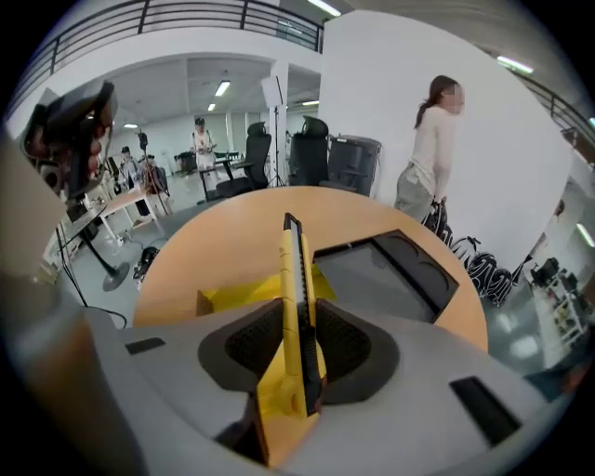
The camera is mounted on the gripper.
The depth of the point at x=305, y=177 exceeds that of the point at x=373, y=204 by 47.9 cm.
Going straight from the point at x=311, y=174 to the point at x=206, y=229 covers 102.8 cm.
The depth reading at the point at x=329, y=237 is 44.0 cm.
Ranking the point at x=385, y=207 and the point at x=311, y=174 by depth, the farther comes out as the point at x=311, y=174.
